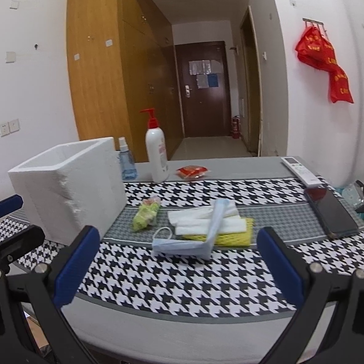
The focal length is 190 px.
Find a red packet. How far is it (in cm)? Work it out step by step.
Position in the image: (192, 172)
Edge pixels: (176, 172), (206, 172)
Size in pixels = 206 - 176 = 30 px
Physical size: about 8.7 cm
Distance = focal length * physical size / size in pixels = 190 * 8.7 / 30 = 55.1 cm
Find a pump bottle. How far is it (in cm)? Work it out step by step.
Position in the image: (156, 154)
Edge pixels: (150, 108), (161, 182)
Size in pixels = sqrt((161 - 150)^2 + (182 - 108)^2) = 75 px
Physical size: about 20.1 cm
Distance = focal length * physical size / size in pixels = 190 * 20.1 / 75 = 50.9 cm
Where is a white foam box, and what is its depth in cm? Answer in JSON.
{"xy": [69, 187], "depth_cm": 24.8}
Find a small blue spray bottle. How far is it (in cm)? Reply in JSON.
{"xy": [126, 163], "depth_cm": 55.0}
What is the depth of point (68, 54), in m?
1.326
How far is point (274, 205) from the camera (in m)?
0.360
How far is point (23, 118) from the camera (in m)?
0.997
